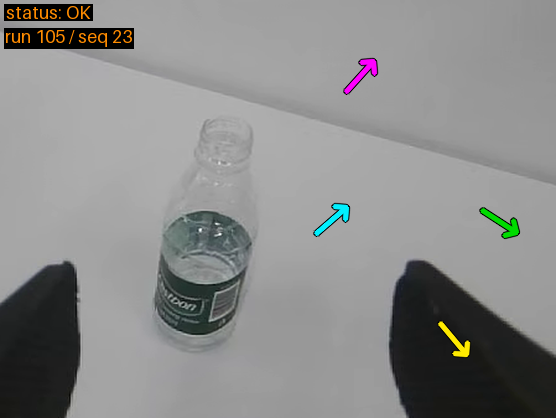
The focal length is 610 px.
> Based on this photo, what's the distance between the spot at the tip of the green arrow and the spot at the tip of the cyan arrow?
approximately 15.8 cm
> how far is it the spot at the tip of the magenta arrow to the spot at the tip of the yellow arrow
approximately 55.3 cm
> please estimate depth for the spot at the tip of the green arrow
approximately 58.0 cm
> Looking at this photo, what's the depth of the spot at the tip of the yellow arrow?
approximately 9.4 cm
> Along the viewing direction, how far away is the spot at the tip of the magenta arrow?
approximately 61.5 cm
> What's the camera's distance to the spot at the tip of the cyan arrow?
approximately 56.3 cm
